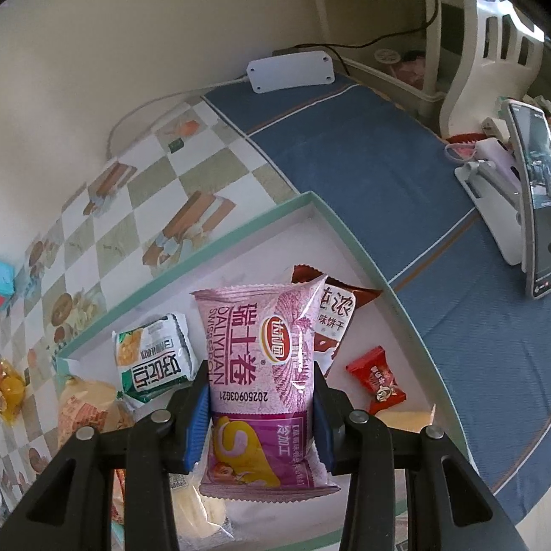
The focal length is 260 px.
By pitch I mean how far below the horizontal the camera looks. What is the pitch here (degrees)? approximately 67 deg
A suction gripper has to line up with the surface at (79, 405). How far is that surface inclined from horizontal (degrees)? approximately 25 deg
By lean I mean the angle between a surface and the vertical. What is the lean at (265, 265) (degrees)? approximately 90 deg
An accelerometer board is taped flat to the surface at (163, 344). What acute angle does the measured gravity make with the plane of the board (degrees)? approximately 82 deg
